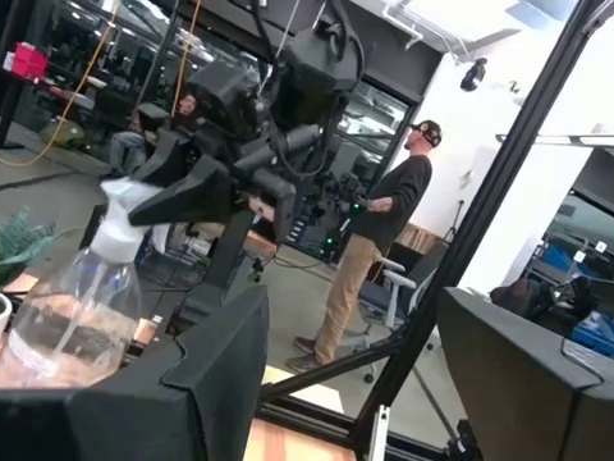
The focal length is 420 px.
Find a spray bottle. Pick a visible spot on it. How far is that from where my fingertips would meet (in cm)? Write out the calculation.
Where the fingertips would meet: at (359, 307), depth ≈ 11.0 cm
Spray bottle: at (78, 314), depth ≈ 29.7 cm
Forward = object depth - fingertip depth = 29.7 - 11.0 = 18.7 cm
Right of the fingertips ≈ -18.5 cm
Down from the fingertips ≈ 3.8 cm
Total distance = sqrt(forward^2 + right^2 + down^2) = sqrt(18.7^2 + (-18.5)^2 + 3.8^2) = 26.6 cm
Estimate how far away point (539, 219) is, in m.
3.830
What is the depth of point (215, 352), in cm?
6.8
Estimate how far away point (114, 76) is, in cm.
424.5
